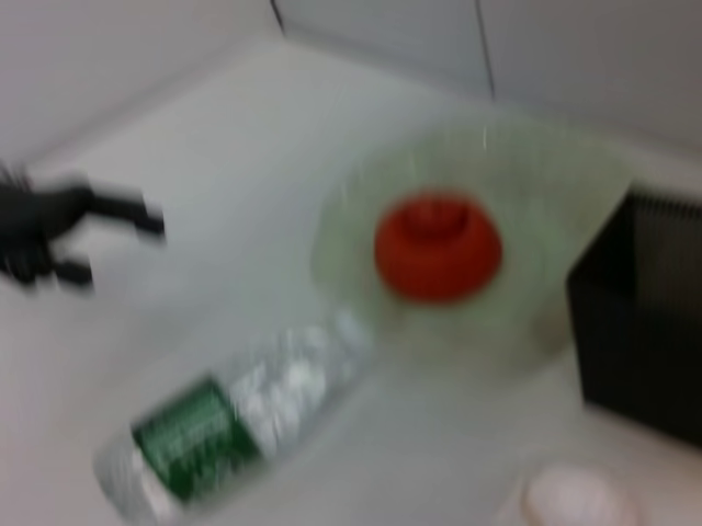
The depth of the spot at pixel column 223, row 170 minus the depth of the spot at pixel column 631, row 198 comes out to 36 centimetres.
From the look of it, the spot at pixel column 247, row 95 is 81 centimetres from the camera.
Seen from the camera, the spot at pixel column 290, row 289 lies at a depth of 52 centimetres.
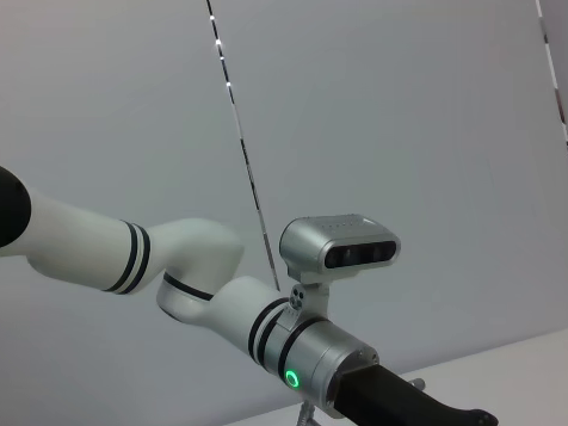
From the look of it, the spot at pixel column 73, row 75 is 86 centimetres from the camera.
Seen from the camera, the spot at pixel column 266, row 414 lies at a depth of 89 centimetres.
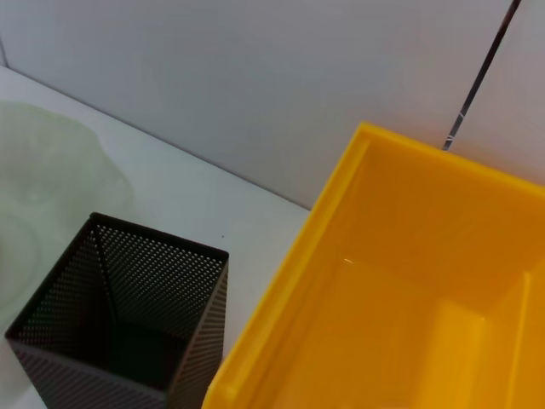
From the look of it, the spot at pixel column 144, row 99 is 43 centimetres from the camera.
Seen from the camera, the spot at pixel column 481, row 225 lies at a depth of 32 centimetres.
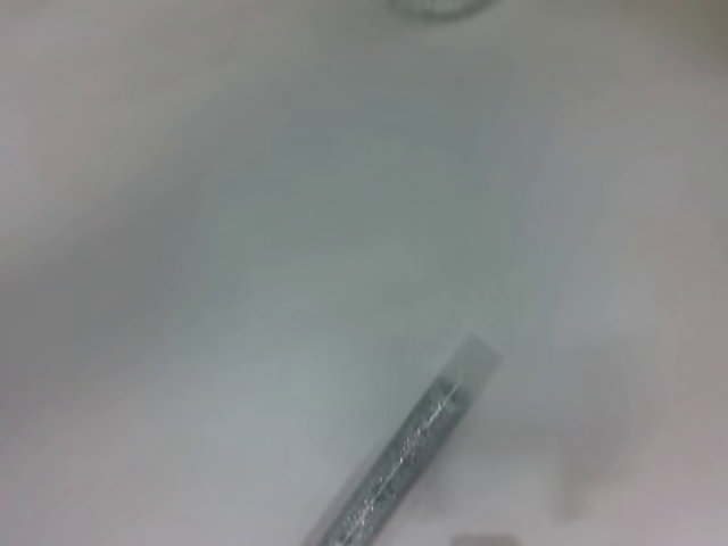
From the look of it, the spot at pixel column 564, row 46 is 27 centimetres from the camera.
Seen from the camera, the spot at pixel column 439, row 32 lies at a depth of 28 centimetres.
